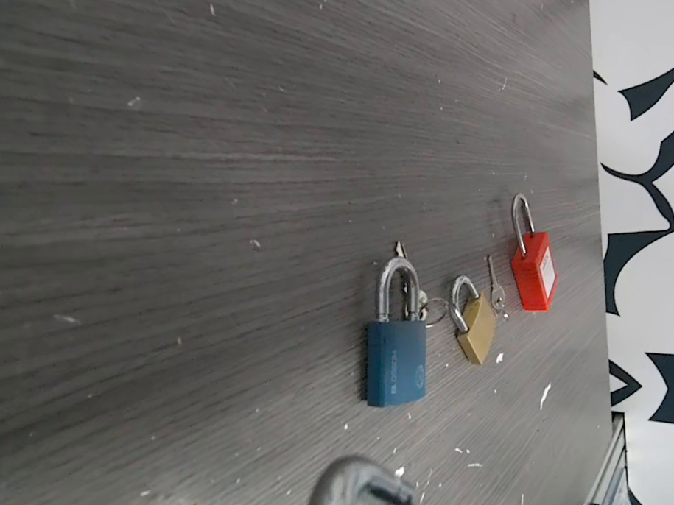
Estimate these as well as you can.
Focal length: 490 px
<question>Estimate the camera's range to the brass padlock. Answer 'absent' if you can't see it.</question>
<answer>around 29.0 cm</answer>
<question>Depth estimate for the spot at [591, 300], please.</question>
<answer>around 56.1 cm</answer>
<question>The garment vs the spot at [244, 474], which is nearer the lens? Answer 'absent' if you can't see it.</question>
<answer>absent</answer>
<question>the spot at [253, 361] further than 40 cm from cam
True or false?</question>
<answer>false</answer>
